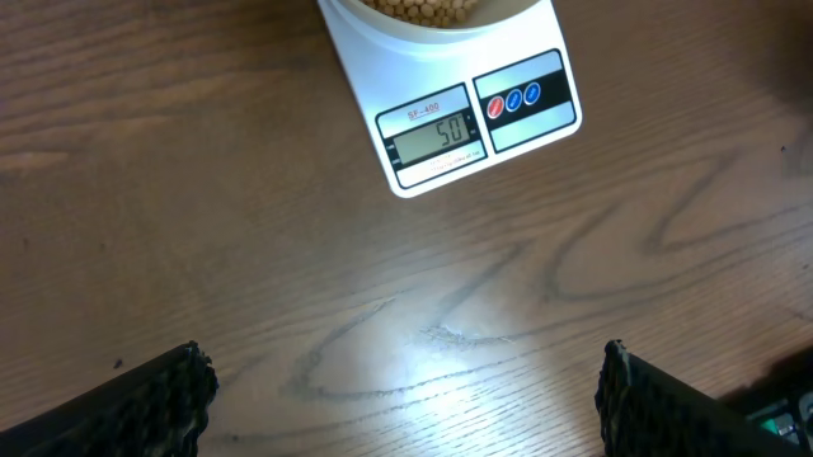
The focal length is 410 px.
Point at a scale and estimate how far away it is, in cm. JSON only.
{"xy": [477, 121], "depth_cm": 29.0}
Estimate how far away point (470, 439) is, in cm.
33.0
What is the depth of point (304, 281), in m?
0.303
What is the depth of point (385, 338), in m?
0.314
